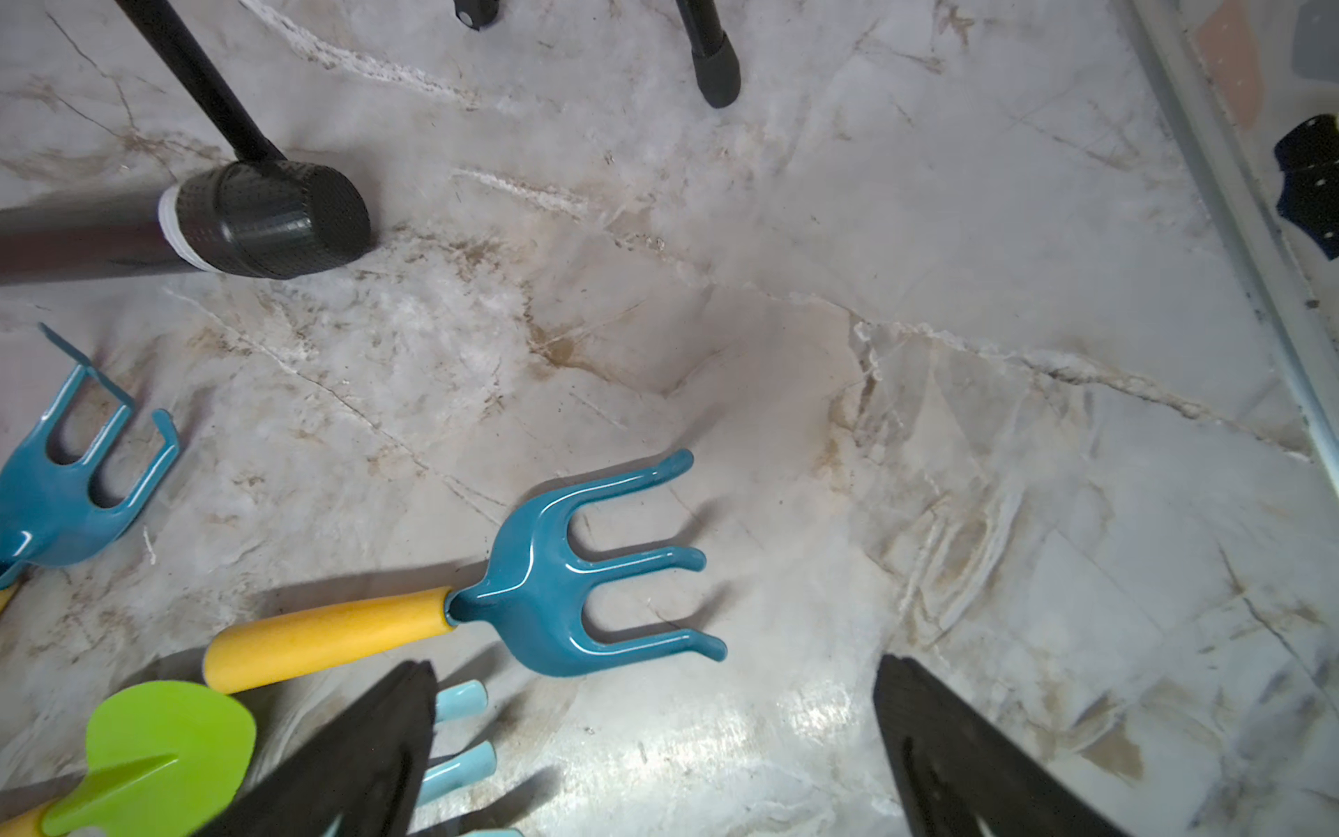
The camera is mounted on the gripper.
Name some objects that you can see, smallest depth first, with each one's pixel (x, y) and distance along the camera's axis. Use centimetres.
blue garden hand fork: [473, 765], 18.9 cm
blue garden hand fork: [534, 589], 19.4 cm
green garden trowel: [164, 758], 21.3 cm

